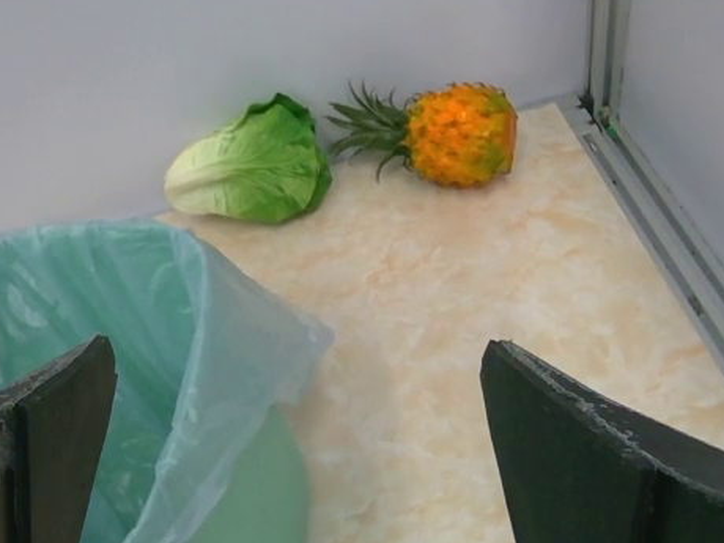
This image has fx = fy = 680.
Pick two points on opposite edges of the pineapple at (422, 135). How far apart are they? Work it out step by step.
Real size: about 17.5 cm
Edge pixels: (348, 135), (515, 135)
Size in pixels = 515 - 348 = 167 px
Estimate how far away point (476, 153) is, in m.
0.643
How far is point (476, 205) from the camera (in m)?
0.687
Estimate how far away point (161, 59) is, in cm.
68.5
